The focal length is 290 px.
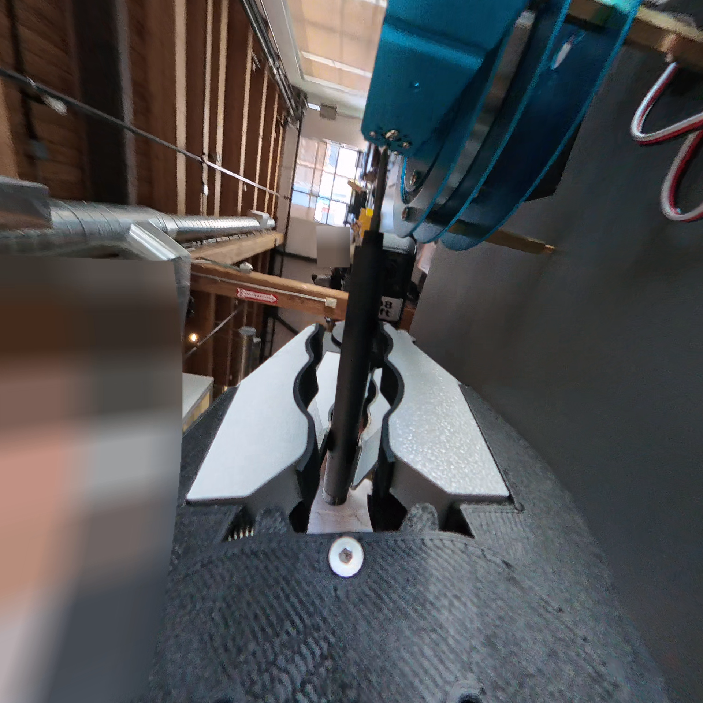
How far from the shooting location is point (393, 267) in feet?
0.75

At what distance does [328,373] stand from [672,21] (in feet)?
0.67

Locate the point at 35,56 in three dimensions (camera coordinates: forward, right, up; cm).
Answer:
(205.6, -220.3, 205.5)

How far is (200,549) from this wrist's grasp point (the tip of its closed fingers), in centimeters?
11.3

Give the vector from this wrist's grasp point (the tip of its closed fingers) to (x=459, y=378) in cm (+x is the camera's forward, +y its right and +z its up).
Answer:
(5.8, 7.9, -3.2)

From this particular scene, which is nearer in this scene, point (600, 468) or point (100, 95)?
point (600, 468)

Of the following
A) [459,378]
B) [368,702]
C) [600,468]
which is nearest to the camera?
[368,702]

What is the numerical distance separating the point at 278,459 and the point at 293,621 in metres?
0.03

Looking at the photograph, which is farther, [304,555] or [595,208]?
[595,208]

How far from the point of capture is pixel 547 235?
150 millimetres

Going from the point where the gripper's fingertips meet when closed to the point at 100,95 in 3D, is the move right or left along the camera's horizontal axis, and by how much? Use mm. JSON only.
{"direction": "left", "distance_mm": 2036}

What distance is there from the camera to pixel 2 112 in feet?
5.47

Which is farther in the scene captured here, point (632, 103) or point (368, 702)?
point (632, 103)

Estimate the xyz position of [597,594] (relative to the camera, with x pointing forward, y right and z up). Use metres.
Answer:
(0.049, 0.041, -0.040)

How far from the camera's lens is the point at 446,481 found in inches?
2.60

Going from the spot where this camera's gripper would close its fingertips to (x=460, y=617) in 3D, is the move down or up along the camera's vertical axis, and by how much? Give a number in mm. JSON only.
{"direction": "down", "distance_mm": 52}

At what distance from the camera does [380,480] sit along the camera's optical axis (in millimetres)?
81

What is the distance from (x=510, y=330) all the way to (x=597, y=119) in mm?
100

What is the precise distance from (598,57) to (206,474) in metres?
0.14

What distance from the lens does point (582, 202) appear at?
13.2 centimetres

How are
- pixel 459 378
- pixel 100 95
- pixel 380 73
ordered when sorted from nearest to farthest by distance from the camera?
pixel 380 73
pixel 459 378
pixel 100 95

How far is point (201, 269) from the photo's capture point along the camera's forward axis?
319.7cm

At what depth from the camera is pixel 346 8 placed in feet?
16.15

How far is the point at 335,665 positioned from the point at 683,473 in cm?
10.3

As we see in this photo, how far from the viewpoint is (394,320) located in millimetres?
280

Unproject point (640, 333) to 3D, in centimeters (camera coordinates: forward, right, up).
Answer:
(9.9, 9.7, 0.6)

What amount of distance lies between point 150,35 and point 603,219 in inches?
189.68
